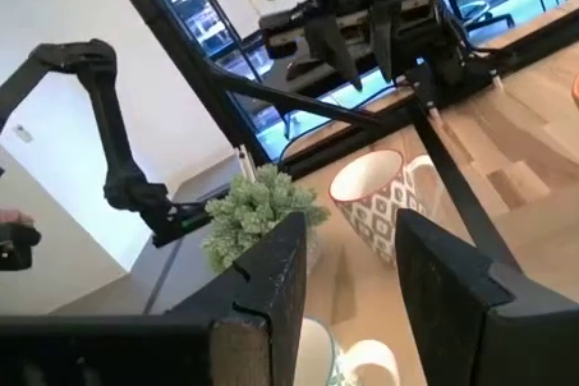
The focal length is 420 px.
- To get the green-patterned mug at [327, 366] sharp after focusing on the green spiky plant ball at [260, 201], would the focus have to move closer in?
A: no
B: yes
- B: yes
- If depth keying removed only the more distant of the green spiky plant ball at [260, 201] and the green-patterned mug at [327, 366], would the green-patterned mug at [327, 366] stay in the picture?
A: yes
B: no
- A: yes
